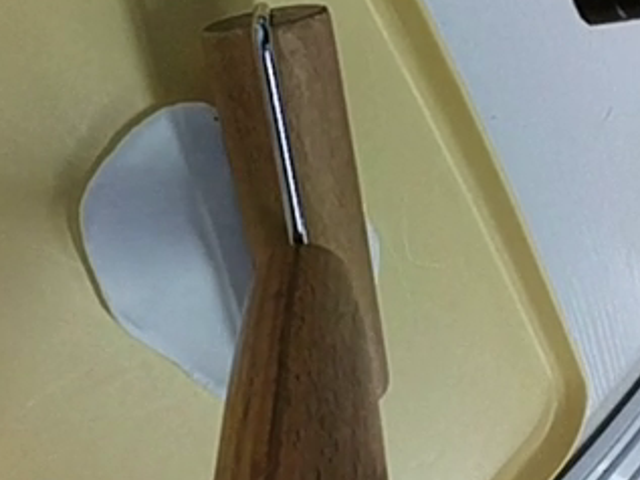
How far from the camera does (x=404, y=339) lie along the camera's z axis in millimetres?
229

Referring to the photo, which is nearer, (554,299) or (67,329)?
(67,329)

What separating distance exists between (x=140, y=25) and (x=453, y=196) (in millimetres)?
117

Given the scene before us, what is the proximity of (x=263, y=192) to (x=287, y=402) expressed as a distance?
0.198 feet

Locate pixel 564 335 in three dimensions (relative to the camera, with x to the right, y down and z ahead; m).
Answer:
(0.100, 0.041, 0.269)

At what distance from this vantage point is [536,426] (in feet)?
0.946

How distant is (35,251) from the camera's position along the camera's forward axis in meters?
0.158

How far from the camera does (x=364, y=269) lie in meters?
0.156

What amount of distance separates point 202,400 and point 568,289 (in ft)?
0.542

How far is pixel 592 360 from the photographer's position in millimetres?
303

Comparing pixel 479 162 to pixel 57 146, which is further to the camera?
pixel 479 162

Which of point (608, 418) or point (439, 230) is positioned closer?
point (439, 230)

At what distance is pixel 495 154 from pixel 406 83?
43 millimetres

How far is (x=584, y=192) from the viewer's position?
0.270 meters

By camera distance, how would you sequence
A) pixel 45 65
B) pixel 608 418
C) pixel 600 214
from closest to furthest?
1. pixel 45 65
2. pixel 600 214
3. pixel 608 418

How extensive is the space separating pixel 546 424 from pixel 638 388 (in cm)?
8.4

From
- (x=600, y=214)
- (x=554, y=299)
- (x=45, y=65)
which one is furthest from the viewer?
(x=600, y=214)

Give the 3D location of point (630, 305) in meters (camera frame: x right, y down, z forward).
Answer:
(0.151, 0.034, 0.312)

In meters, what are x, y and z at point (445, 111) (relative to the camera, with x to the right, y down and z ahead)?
(0.040, -0.041, 0.215)

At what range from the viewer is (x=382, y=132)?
0.204 meters

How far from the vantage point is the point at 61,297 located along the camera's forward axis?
0.164m

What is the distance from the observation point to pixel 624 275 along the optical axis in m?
0.303

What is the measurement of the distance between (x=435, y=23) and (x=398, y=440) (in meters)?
0.145
